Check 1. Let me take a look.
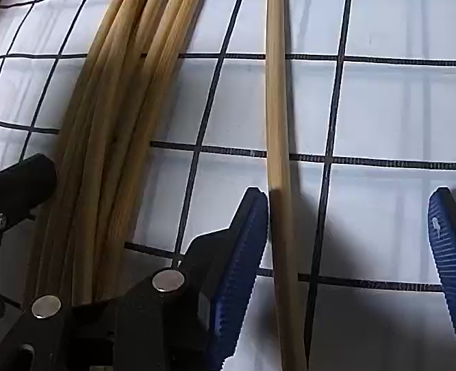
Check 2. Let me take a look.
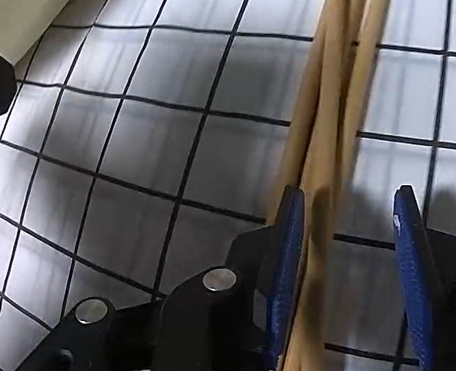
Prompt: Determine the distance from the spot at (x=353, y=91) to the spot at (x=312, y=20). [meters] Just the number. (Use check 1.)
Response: 0.04

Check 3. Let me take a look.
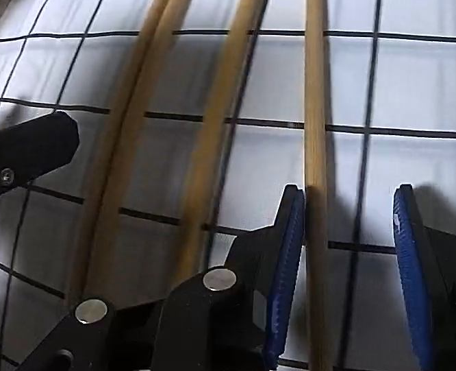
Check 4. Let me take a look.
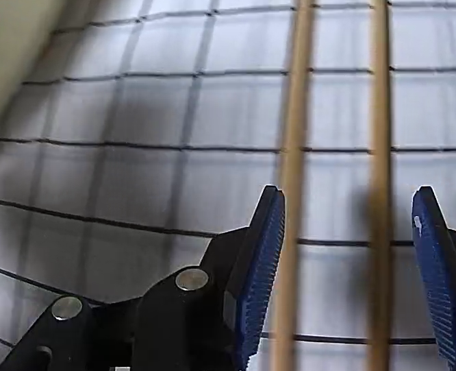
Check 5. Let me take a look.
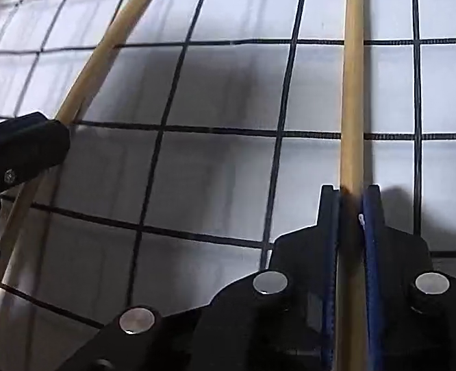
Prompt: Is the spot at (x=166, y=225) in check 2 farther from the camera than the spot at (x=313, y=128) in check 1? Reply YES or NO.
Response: YES

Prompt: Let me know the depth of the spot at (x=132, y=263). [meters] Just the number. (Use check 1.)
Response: 0.15

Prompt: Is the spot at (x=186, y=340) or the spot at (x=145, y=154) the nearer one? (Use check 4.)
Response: spot at (x=186, y=340)

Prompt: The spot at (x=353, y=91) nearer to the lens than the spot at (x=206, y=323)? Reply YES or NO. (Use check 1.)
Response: NO

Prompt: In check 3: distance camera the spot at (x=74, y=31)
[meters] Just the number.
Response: 0.20

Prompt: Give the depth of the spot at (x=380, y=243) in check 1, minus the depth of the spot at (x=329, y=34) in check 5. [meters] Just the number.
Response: -0.03

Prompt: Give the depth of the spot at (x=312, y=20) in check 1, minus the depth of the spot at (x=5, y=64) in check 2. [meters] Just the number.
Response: 0.04

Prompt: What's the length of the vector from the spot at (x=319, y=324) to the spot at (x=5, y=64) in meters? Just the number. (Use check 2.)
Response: 0.13

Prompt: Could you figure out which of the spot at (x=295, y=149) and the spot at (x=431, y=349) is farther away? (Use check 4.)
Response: spot at (x=295, y=149)

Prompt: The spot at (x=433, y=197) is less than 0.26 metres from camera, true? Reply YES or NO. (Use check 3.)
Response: YES

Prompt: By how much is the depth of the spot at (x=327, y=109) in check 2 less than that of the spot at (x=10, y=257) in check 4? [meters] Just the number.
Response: 0.07

